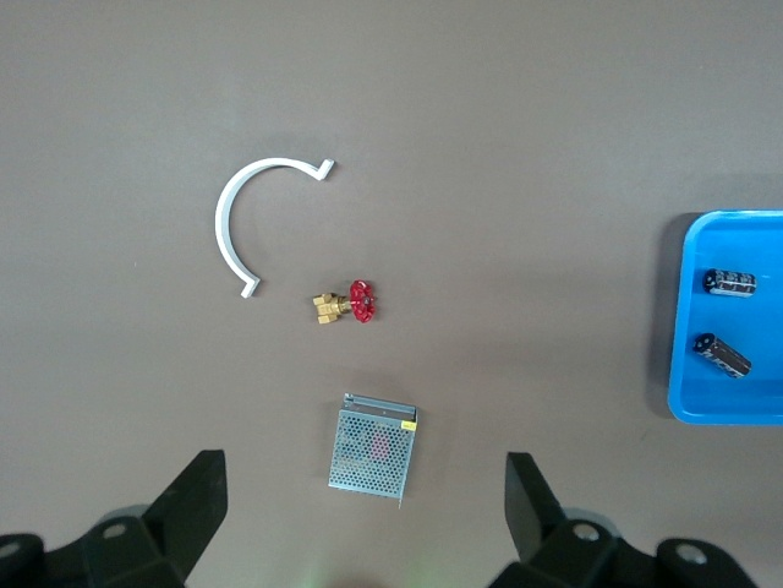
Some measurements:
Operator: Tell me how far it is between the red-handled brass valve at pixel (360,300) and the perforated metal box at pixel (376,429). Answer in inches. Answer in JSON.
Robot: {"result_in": 6.7}
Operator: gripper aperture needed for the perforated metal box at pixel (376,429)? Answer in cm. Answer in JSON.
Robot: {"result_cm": 9.8}
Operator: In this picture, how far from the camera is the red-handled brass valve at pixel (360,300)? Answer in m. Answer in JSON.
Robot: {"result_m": 0.561}
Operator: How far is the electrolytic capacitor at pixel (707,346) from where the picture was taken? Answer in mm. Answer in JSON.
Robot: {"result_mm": 578}
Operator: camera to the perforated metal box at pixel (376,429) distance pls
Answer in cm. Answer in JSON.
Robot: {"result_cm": 60.4}
